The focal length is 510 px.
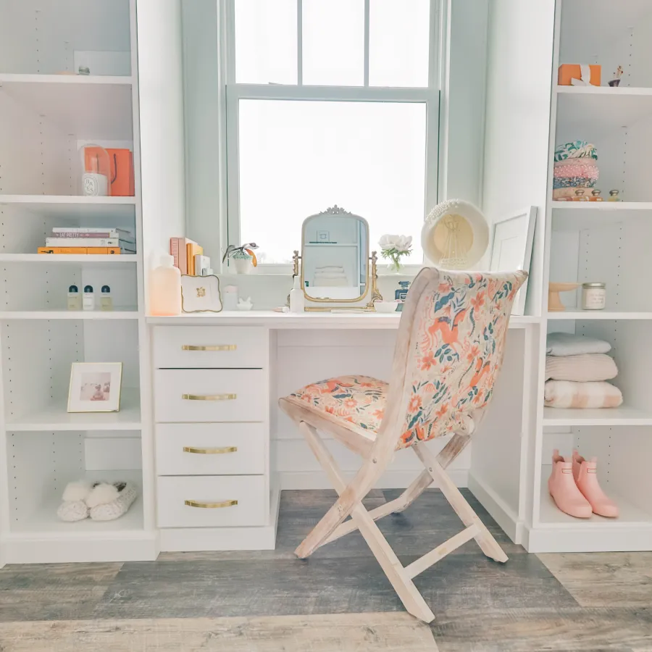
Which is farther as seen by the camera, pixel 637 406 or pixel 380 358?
pixel 380 358

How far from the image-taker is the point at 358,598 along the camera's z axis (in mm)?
1579

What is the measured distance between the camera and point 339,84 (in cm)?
253

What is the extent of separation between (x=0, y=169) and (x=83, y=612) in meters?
1.46

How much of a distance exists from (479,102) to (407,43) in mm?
482

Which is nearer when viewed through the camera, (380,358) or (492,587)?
(492,587)

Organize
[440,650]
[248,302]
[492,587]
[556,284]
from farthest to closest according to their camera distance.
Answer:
1. [248,302]
2. [556,284]
3. [492,587]
4. [440,650]

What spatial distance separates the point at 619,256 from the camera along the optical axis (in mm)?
2084

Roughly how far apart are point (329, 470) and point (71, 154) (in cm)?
172

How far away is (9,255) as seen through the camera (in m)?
1.70

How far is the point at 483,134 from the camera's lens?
2.44 metres

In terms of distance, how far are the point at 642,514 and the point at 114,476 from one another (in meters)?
2.24

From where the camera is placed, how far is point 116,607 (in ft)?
5.03

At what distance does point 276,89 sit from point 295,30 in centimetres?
33

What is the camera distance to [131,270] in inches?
89.8

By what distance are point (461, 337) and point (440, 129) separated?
4.92 ft

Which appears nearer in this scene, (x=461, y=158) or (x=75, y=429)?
(x=75, y=429)

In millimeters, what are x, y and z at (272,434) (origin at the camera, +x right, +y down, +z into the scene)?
(-225, 451, 2105)

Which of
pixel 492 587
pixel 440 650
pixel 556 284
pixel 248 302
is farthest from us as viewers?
pixel 248 302

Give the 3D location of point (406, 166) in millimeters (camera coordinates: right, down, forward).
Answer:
(407, -804, 2547)

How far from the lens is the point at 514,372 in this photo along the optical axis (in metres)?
1.98

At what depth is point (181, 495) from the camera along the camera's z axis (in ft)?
6.03

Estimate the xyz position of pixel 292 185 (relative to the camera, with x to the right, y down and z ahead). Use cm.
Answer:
(-17, -70, 253)
